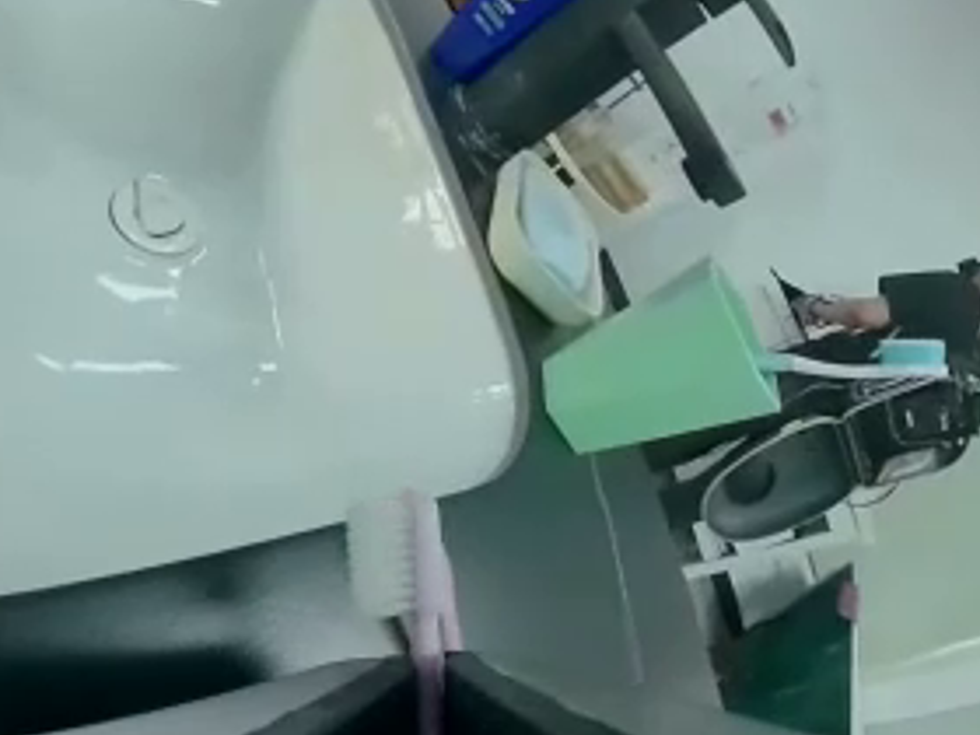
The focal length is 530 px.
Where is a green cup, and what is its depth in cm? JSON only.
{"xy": [666, 369], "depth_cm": 19.9}
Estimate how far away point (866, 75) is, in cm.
175.7
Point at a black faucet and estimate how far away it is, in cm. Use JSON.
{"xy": [621, 26], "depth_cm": 23.7}
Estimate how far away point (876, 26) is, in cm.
168.0
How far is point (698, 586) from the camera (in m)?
2.137
